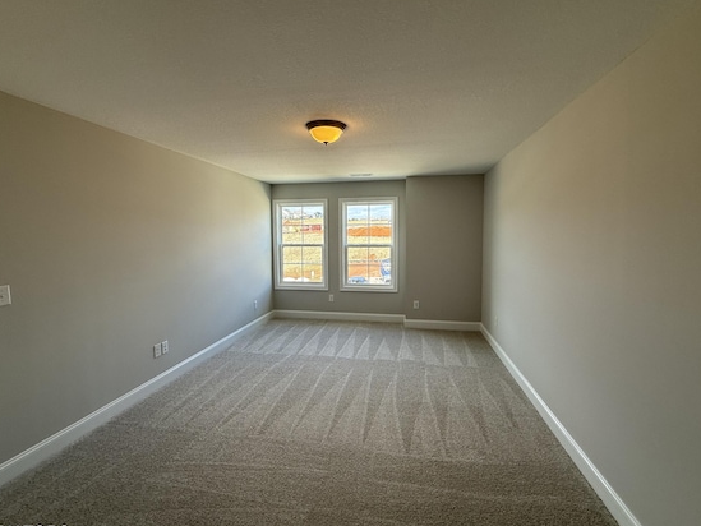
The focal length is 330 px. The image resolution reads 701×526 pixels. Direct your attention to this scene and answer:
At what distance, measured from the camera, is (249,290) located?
4930 mm

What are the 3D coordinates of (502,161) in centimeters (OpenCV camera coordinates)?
(178, -119, 380)

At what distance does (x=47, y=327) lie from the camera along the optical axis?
2.20m

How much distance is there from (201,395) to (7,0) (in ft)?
9.39

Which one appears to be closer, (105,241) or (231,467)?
(231,467)

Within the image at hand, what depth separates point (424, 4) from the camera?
1187 millimetres

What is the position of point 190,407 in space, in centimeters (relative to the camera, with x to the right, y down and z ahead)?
(-136, 123, 280)

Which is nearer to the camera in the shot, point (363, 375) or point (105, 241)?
point (105, 241)

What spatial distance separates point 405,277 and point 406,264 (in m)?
0.21

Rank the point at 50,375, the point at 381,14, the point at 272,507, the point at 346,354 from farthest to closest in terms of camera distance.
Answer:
1. the point at 346,354
2. the point at 50,375
3. the point at 272,507
4. the point at 381,14

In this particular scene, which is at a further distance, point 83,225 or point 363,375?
point 363,375

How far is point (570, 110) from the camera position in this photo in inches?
84.9

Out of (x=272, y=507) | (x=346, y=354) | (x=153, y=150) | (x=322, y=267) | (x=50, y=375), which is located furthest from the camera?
(x=322, y=267)

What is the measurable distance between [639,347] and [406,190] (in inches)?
150

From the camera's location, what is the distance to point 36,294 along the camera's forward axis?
2117mm

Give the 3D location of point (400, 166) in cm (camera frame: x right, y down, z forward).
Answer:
(64, -125, 417)

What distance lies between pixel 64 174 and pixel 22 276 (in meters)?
0.74

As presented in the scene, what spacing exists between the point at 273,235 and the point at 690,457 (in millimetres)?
5281

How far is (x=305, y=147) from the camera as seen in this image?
10.3ft

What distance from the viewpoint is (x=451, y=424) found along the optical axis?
2573mm

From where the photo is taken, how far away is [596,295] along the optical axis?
1892 mm

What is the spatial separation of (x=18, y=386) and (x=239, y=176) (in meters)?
3.24

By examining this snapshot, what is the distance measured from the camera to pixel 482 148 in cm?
333
